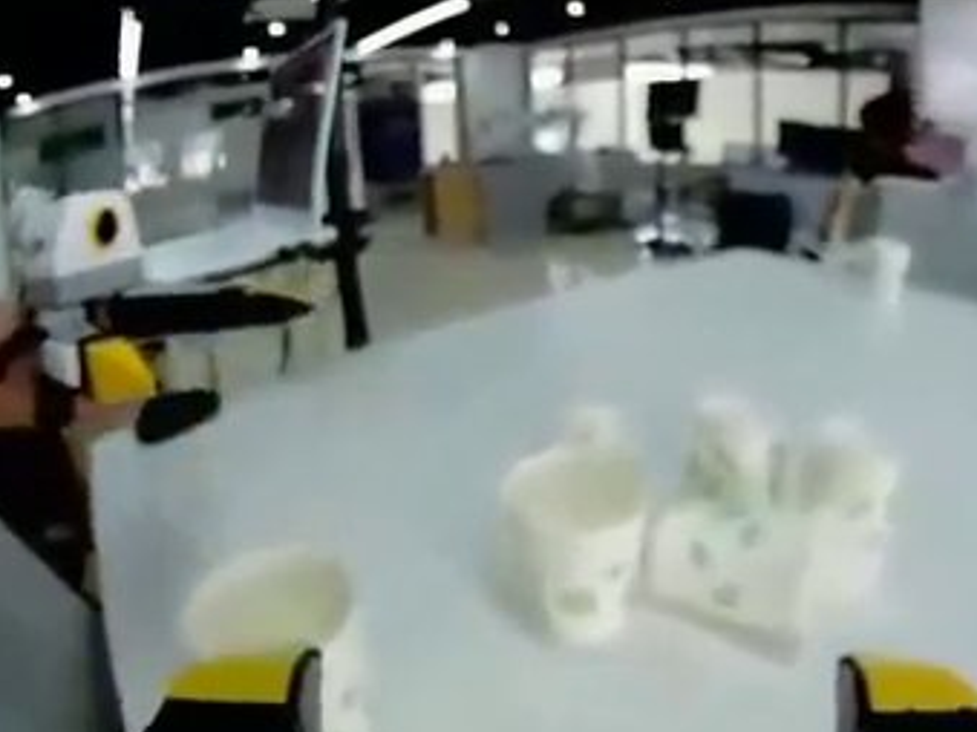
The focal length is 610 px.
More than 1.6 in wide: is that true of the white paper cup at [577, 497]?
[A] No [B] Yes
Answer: B
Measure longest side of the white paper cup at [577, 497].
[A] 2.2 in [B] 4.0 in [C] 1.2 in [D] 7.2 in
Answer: B
